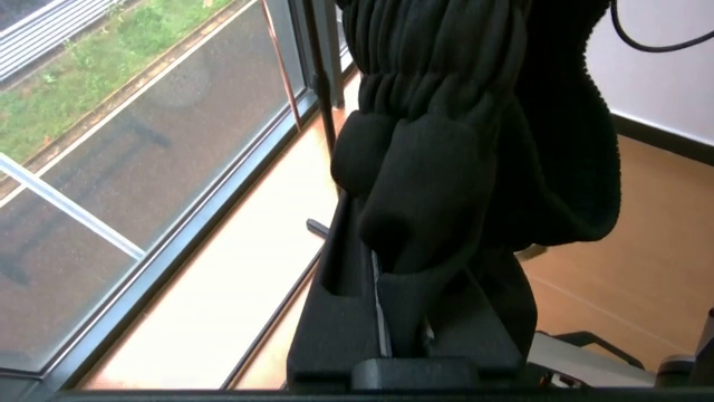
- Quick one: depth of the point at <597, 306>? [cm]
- 117.8 cm
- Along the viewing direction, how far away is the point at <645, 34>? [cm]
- 126.5 cm
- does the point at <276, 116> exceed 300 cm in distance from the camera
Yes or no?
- no
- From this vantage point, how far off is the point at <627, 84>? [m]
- 1.426 m
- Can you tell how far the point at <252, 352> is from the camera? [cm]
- 117.2 cm
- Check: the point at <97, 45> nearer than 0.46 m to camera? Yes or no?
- no
